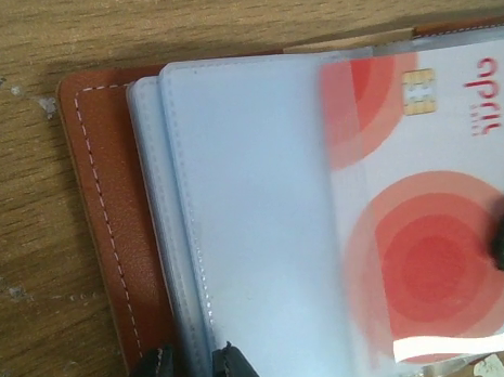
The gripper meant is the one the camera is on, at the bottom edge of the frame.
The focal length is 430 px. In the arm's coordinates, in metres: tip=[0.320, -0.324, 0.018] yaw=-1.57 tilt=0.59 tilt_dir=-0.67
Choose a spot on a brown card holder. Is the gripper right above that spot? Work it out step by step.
Brown card holder: at (95, 116)
Where the gripper would land: (192, 375)
Gap right in the picture ≈ -0.021 m
Gap up in the picture ≈ 0.057 m
Picture right, in the arm's axes = (cos(yaw), sin(yaw)) = (cos(-1.57), sin(-1.57)) = (0.001, -1.000)
Picture up, in the arm's axes = (-sin(yaw), cos(yaw)) = (1.000, 0.001)
Move = gap right * picture right + gap up * picture up = -0.021 * (0.001, -1.000) + 0.057 * (1.000, 0.001) = (0.057, 0.021) m
New position = tip + move = (0.320, -0.324) + (0.057, 0.021) = (0.377, -0.303) m
Distance to move = sqrt(0.057^2 + 0.021^2) = 0.061 m
Lined up (within 0.02 m)? 0.061 >= 0.02, so no
